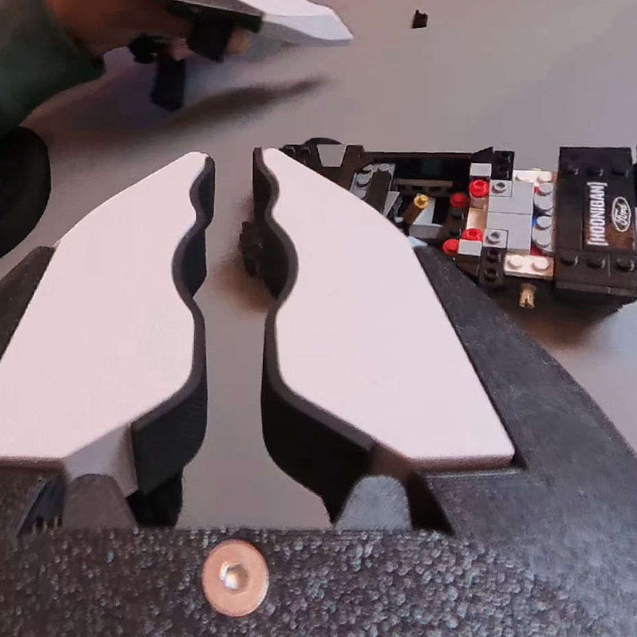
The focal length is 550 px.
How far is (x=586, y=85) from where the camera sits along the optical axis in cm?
27.0

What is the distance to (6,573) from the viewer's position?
0.173 feet

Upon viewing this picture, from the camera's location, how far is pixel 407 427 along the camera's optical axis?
7.3 cm

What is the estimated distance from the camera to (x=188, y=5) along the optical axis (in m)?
0.25

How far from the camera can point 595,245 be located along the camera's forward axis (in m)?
0.21

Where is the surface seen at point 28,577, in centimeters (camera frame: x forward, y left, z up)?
(5.3, 2.7, -2.2)

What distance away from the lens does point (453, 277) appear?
94mm

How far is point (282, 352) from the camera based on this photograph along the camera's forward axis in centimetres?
7.9

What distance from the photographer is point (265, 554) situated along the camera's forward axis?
5.8 centimetres

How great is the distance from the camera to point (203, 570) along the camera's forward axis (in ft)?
0.18
